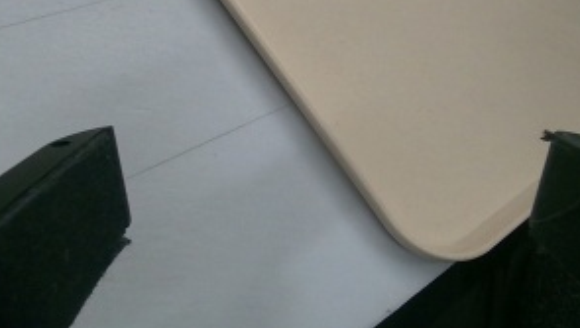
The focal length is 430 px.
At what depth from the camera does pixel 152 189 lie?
0.587 feet

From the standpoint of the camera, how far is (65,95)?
0.621 ft

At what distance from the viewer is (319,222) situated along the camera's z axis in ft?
0.622

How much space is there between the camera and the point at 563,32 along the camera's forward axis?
0.937ft

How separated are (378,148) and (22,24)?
6.91 inches

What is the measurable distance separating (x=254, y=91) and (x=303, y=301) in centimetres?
10.3

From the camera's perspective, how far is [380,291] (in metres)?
0.182

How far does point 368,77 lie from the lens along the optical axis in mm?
230

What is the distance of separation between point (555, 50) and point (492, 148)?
10.4 centimetres

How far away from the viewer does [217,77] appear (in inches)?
8.34

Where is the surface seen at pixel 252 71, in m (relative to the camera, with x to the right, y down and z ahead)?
(-0.019, -0.046, 0.219)

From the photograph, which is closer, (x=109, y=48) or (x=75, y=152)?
(x=75, y=152)

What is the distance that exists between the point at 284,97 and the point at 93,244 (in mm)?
149

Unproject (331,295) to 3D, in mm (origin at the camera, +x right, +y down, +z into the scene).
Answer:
(17, 55, 176)

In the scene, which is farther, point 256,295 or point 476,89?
point 476,89

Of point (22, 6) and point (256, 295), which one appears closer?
point (256, 295)

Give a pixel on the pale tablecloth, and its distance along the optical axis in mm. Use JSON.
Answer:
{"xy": [83, 50], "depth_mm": 202}

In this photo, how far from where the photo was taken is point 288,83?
0.211m
